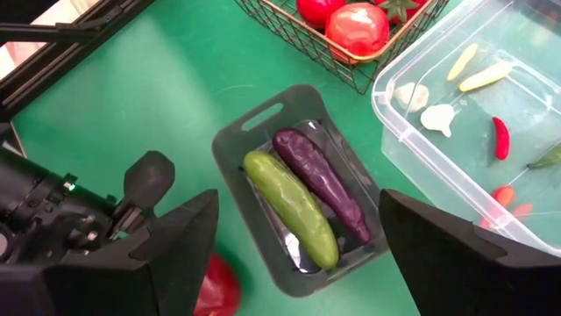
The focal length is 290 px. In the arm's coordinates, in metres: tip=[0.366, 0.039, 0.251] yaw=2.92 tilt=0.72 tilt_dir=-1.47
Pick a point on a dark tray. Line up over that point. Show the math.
Dark tray: pixel (299, 276)
Spot straight below the gripper: (344, 235)
Offset right in the picture: about -0.052 m
Offset up in the picture: about -0.045 m
Picture right, in the arm's axes = (cos(yaw), sin(yaw)) = (cos(2.92), sin(2.92)) = (-0.976, 0.220)
Picture up, in the arm's axes = (-sin(yaw), cos(yaw)) = (-0.220, -0.976)
Move = offset right * picture right + offset up * picture up = -0.052 * (-0.976, 0.220) + (-0.045) * (-0.220, -0.976) = (0.061, 0.032) m
New position = tip + move = (0.366, 0.039) + (0.061, 0.032) = (0.427, 0.071) m
Length of the move = sqrt(0.061^2 + 0.032^2) = 0.069 m
Lined up to begin with (within 0.02 m)? 0.069 >= 0.02, so no
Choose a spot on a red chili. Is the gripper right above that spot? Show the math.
Red chili: pixel (501, 131)
Spot straight below the gripper: (344, 235)
Offset right in the picture: about 0.186 m
Offset up in the picture: about 0.115 m
Picture right, in the arm's axes = (cos(yaw), sin(yaw)) = (cos(2.92), sin(2.92)) = (-0.976, 0.220)
Picture up, in the arm's axes = (-sin(yaw), cos(yaw)) = (-0.220, -0.976)
Move = offset right * picture right + offset up * picture up = 0.186 * (-0.976, 0.220) + 0.115 * (-0.220, -0.976) = (-0.207, -0.071) m
New position = tip + move = (0.366, 0.039) + (-0.207, -0.071) = (0.159, -0.032) m
Length of the move = sqrt((-0.207)^2 + (-0.071)^2) = 0.219 m
Lined up (within 0.02 m)? 0.219 >= 0.02, so no
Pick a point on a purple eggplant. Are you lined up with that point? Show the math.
Purple eggplant: pixel (302, 156)
Spot straight below the gripper: (344, 235)
Offset right in the picture: about -0.041 m
Offset up in the picture: about 0.090 m
Picture right, in the arm's axes = (cos(yaw), sin(yaw)) = (cos(2.92), sin(2.92)) = (-0.976, 0.220)
Picture up, in the arm's axes = (-sin(yaw), cos(yaw)) = (-0.220, -0.976)
Move = offset right * picture right + offset up * picture up = -0.041 * (-0.976, 0.220) + 0.090 * (-0.220, -0.976) = (0.020, -0.097) m
New position = tip + move = (0.366, 0.039) + (0.020, -0.097) = (0.386, -0.058) m
Length of the move = sqrt(0.020^2 + (-0.097)^2) = 0.099 m
Lined up (within 0.02 m)? 0.099 >= 0.02, so no
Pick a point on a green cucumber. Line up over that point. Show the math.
Green cucumber: pixel (287, 194)
Spot straight below the gripper: (344, 235)
Offset right in the picture: about -0.059 m
Offset up in the picture: about 0.045 m
Picture right, in the arm's axes = (cos(yaw), sin(yaw)) = (cos(2.92), sin(2.92)) = (-0.976, 0.220)
Picture up, in the arm's axes = (-sin(yaw), cos(yaw)) = (-0.220, -0.976)
Move = offset right * picture right + offset up * picture up = -0.059 * (-0.976, 0.220) + 0.045 * (-0.220, -0.976) = (0.048, -0.057) m
New position = tip + move = (0.366, 0.039) + (0.048, -0.057) = (0.414, -0.018) m
Length of the move = sqrt(0.048^2 + (-0.057)^2) = 0.075 m
Lined up to begin with (within 0.02 m)? 0.075 >= 0.02, so no
